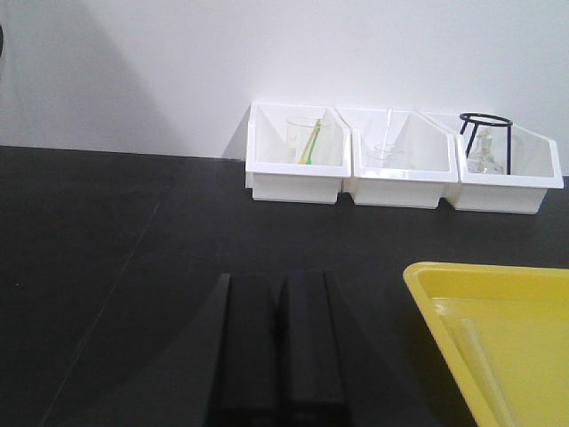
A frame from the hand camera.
> Given 110 cm, is pixel column 197, row 70 nearer the camera than that?
Yep
> Distance of pixel column 510, row 287 relative to pixel column 188, row 368? Answer in centimeters.
46.7
> Can you see whether pixel column 329, row 39 or pixel column 510, row 287 is farther from the camera?
pixel column 329, row 39
> Which is closest to the camera between pixel column 42, row 158 and pixel column 188, row 368?
pixel column 188, row 368
